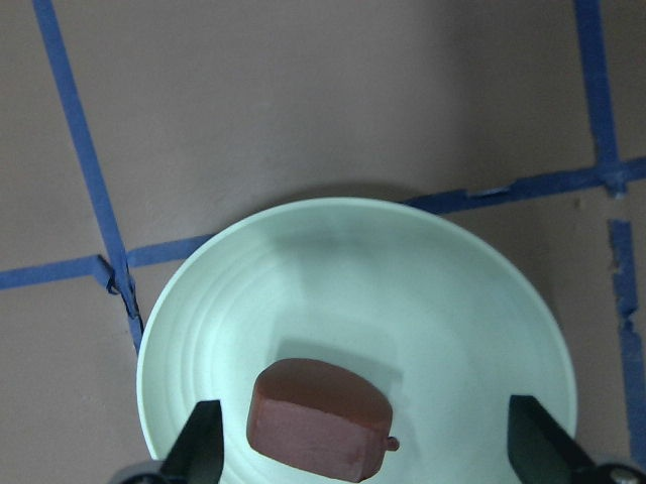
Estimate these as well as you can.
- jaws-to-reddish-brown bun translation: 1 inch to the left, then 1 inch down, then 1 inch forward.
